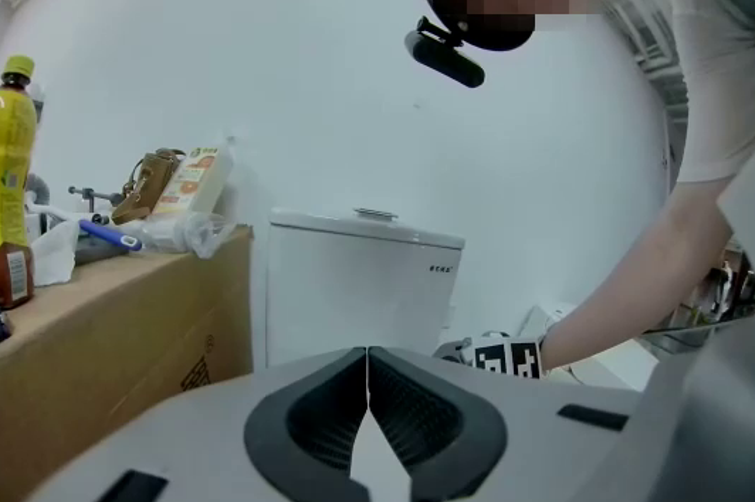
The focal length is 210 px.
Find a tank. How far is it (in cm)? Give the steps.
Pixel: (361, 277)
Endpoints: (267, 286), (452, 293)
Size in pixels = sqrt((452 - 267)**2 + (293 - 286)**2) = 185 px
Real size ~ 33.8 cm
Distance from the camera = focal length * real size / size in pixels = 210 * 33.8 / 185 = 38.4 cm
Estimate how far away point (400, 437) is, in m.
0.077
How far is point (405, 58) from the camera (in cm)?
49.6
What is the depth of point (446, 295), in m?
0.395
